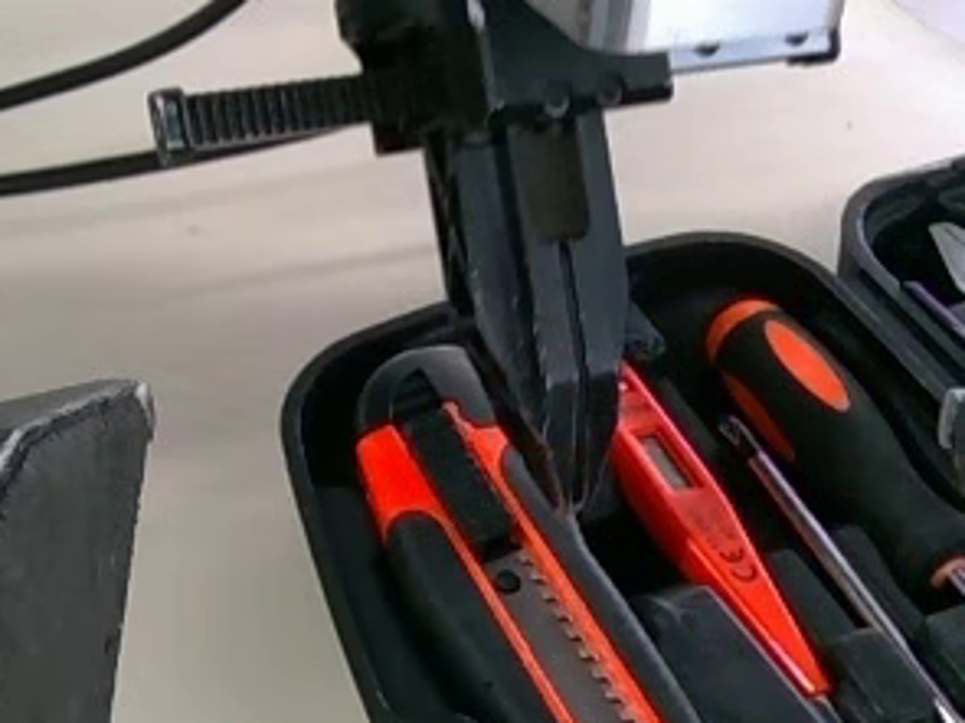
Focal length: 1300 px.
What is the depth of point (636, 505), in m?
0.270
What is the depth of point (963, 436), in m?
0.103
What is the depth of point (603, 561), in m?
0.268
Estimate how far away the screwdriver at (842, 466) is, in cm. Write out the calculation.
True size ≈ 2.2 cm
Opposite edges: (814, 492), (890, 425)
Size in pixels = √((890 - 814)² + (492 - 425)²) = 101 px
Distance from the camera = focal length × true size / size in pixels = 1300 × 2.2 / 101 = 28.3 cm
